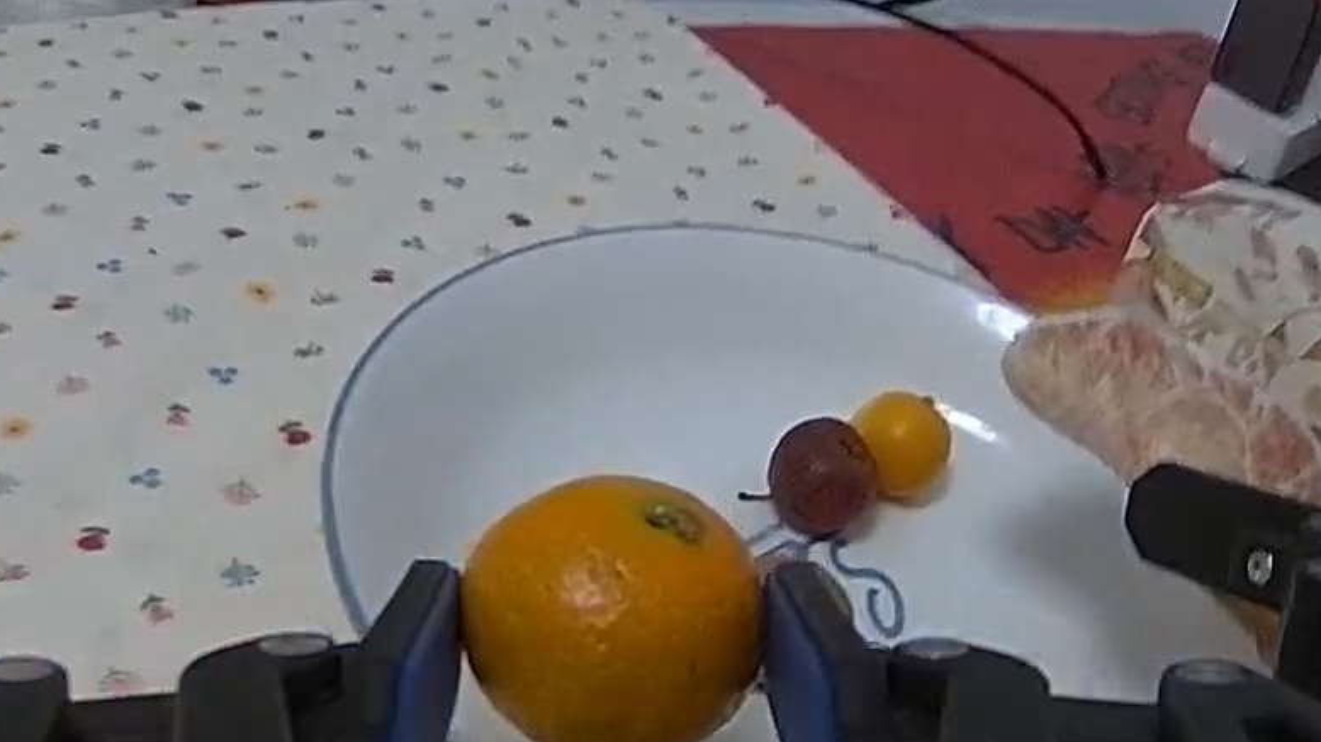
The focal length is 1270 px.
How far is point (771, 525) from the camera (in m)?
0.276
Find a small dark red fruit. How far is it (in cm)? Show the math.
Pixel: (817, 476)
Edges: (823, 418), (823, 540)
Size in the image = 540 - 418 = 122 px
Physical size: about 2.7 cm
Depth = focal length * physical size / size in the image = 1270 * 2.7 / 122 = 28.1 cm
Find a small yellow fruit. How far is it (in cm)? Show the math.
Pixel: (907, 444)
Edges: (888, 390), (929, 494)
Size in the image = sqrt((929 - 888)^2 + (494 - 390)^2) = 112 px
Physical size: about 2.6 cm
Depth = focal length * physical size / size in the image = 1270 * 2.6 / 112 = 29.5 cm
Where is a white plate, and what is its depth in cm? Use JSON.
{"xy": [460, 347], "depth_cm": 26.9}
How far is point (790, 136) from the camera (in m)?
0.463
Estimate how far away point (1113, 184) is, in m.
0.513
